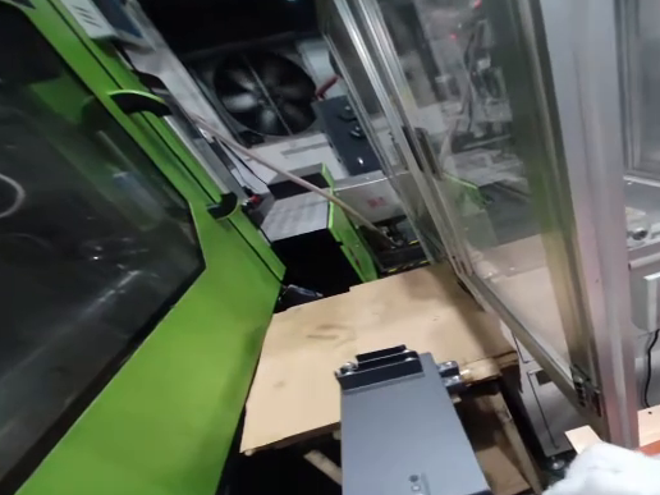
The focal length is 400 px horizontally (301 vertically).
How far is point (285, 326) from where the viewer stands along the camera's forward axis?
107.1 centimetres

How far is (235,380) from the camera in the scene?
886mm

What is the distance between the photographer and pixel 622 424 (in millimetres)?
269

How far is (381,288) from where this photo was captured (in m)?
1.07

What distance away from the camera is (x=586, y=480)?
0.15 meters

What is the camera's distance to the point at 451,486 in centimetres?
20.5

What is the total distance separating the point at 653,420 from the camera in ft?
1.94

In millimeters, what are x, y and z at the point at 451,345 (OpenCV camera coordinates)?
(206, 231, 687)

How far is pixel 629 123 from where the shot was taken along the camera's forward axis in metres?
1.03

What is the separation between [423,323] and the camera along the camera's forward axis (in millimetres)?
804
